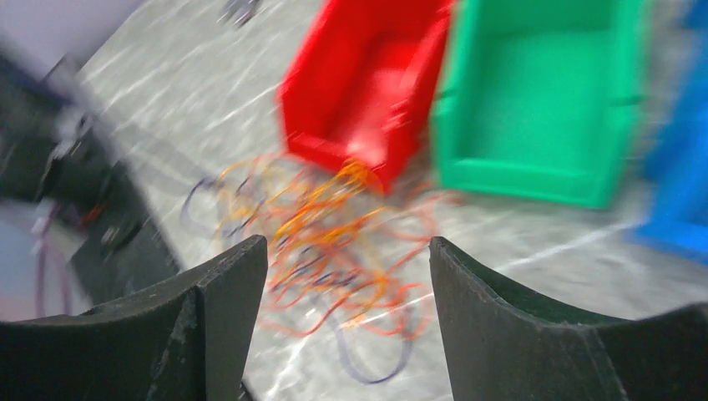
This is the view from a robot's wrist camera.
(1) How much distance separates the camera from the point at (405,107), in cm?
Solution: 27.7 centimetres from the camera.
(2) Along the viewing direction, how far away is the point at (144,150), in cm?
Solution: The camera is 48.2 centimetres from the point at (144,150).
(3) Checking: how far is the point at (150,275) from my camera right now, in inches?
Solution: It's about 16.3 inches away.
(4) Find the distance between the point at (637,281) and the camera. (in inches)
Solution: Estimated at 10.3 inches.
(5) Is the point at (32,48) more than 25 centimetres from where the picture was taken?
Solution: yes
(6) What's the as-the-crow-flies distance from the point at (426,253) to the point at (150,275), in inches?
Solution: The distance is about 12.5 inches.
